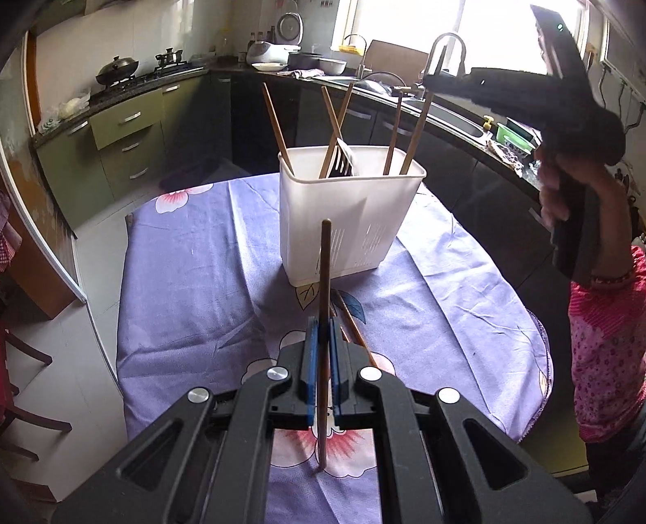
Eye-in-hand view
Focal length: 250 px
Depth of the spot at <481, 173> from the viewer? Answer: 26.6 in
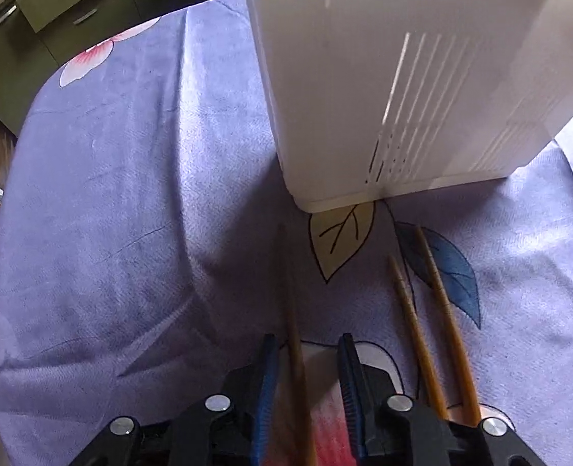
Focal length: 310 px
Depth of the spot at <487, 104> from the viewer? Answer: 3.3 in
